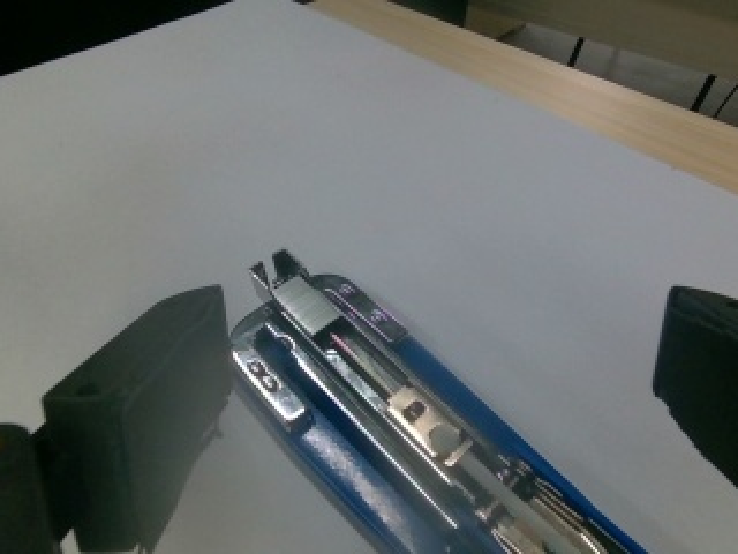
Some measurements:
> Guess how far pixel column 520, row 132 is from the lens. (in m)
In camera coordinates, pixel column 520, row 132 has a depth of 0.282 meters.
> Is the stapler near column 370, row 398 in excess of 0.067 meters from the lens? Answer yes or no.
Yes.
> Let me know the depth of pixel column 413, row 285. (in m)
The z-distance from the camera to pixel column 413, row 285 is 0.212 meters.
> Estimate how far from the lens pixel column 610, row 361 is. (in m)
The distance between the lens and pixel column 610, row 361 is 0.179 meters.
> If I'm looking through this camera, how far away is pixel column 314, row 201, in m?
Pixel column 314, row 201 has a depth from the camera of 0.255 meters.
